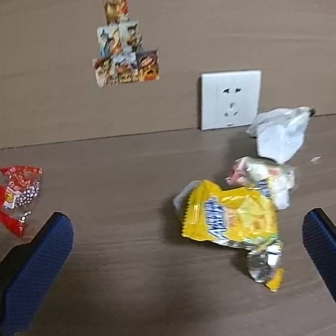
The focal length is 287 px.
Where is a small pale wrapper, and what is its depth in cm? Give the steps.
Location: (263, 175)
Opposite edges: (234, 162), (290, 191)
Apparent span = √((290 − 234)² + (191 − 162)²) = 63 px
Real span ≈ 6.4 cm
Depth = focal length × real span / apparent span = 287 × 6.4 / 63 = 29.2 cm
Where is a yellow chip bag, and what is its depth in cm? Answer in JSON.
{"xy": [230, 215], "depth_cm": 22.2}
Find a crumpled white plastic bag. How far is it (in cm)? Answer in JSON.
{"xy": [281, 131], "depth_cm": 30.0}
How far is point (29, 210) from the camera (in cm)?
26.5
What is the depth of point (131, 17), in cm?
32.7
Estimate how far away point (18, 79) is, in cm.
34.2
